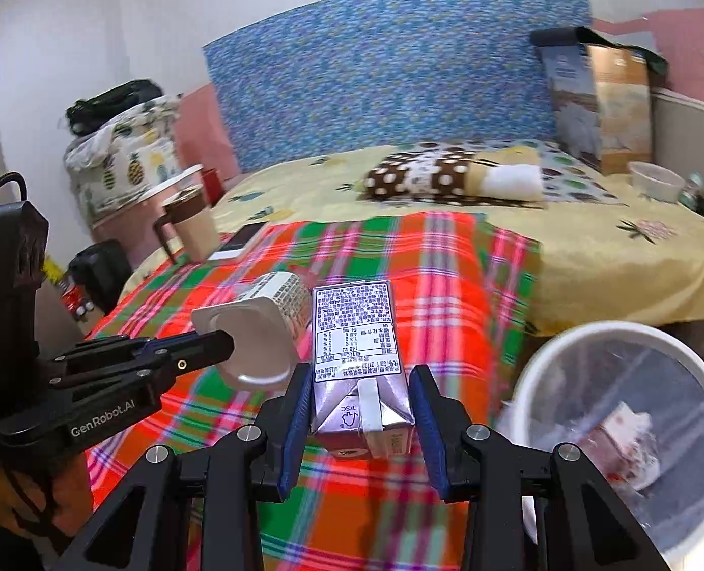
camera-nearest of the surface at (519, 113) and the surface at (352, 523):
The surface at (352, 523)
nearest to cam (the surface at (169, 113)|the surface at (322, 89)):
The surface at (169, 113)
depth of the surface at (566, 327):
529 millimeters
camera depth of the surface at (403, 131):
1312 millimeters
